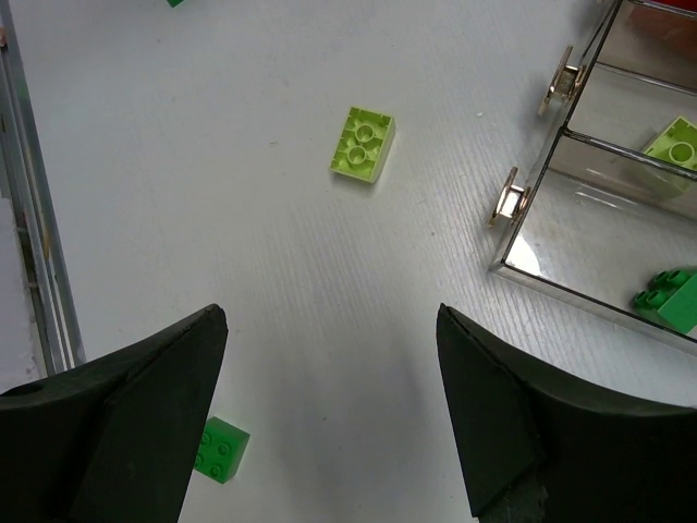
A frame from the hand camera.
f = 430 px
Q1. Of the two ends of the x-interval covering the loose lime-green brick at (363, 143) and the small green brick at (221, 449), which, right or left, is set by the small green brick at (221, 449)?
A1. left

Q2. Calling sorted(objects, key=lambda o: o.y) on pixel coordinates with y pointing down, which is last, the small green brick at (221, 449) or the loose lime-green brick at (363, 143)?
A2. the small green brick

